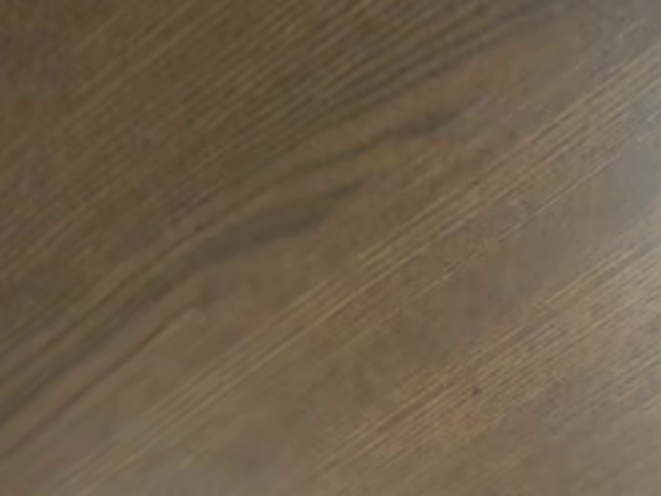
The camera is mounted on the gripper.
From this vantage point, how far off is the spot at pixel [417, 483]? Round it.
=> The camera is 32 centimetres from the spot at pixel [417, 483].
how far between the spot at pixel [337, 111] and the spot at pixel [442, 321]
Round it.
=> ~8 centimetres
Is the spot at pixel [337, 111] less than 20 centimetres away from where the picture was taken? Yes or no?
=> No.
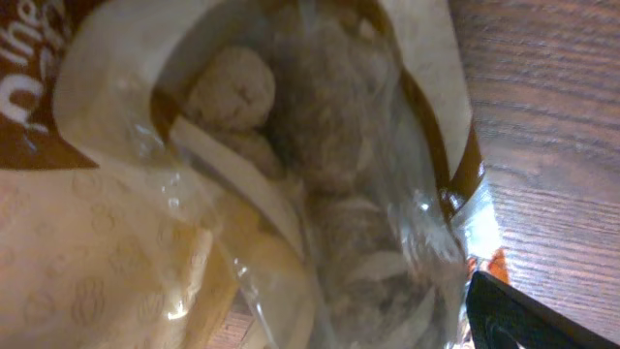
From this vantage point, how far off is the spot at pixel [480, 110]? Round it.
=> The camera is 9 centimetres from the spot at pixel [480, 110].
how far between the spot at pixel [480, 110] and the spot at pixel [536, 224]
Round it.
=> ~4 centimetres
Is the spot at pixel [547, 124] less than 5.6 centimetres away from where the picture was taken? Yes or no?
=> No.
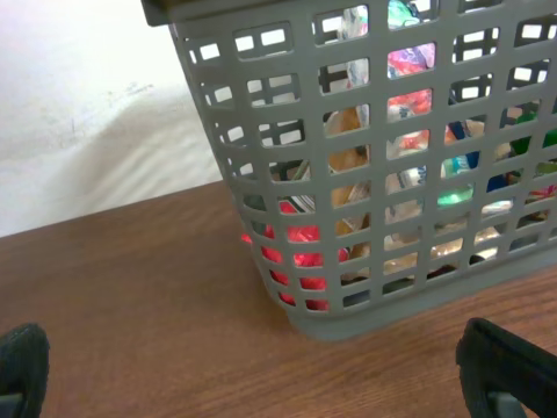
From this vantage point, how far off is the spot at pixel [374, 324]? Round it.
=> The camera is 31 centimetres from the spot at pixel [374, 324].
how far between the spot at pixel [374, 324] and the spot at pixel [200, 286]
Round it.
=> ~19 centimetres
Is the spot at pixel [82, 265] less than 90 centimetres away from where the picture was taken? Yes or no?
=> Yes.
